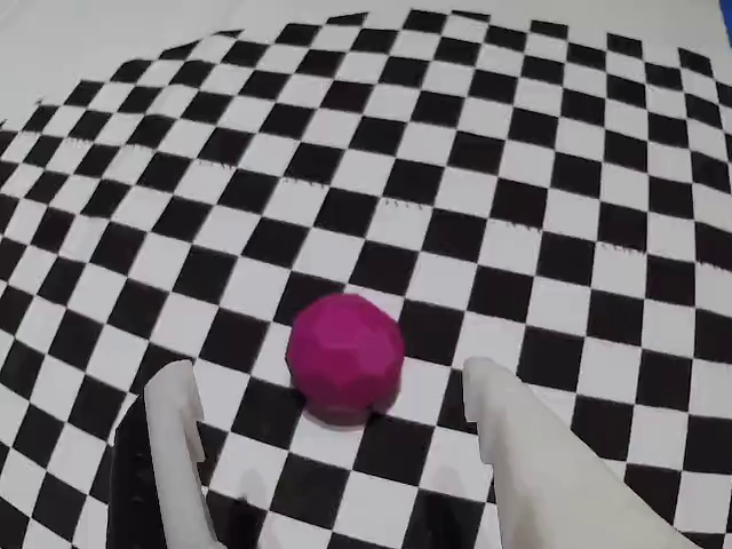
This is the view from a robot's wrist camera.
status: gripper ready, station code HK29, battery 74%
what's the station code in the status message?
the station code is HK29.
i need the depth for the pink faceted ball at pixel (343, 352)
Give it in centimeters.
16.4 cm.
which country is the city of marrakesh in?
marrakesh is in morocco.
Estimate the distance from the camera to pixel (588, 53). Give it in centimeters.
28.0 cm.
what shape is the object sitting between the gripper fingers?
it's roughly round with flat facets, like a faceted ball.
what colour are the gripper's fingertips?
the fingertips are white.
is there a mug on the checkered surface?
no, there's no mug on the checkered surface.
